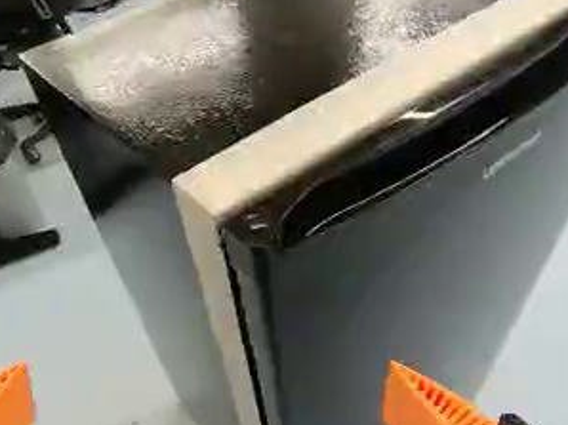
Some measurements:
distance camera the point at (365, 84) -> Roughly 34.9 centimetres from the viewpoint.
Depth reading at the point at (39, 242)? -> 136.4 centimetres or so.
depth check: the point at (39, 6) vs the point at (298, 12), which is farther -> The point at (39, 6) lies farther out.
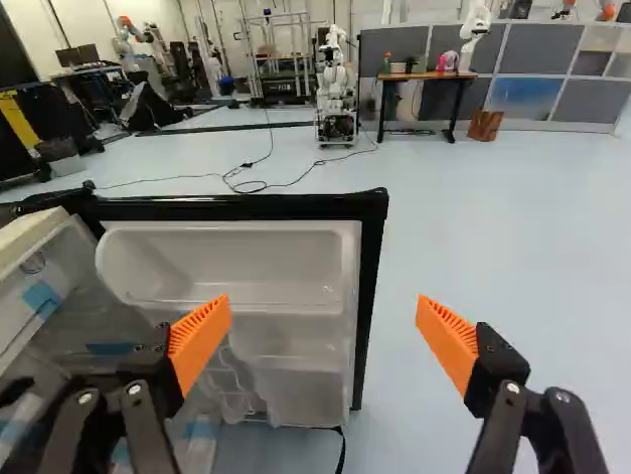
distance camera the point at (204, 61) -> Roughly 659.5 centimetres from the viewpoint.
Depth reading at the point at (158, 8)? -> 592.3 centimetres or so.
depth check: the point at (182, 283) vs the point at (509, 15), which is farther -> The point at (509, 15) lies farther out.
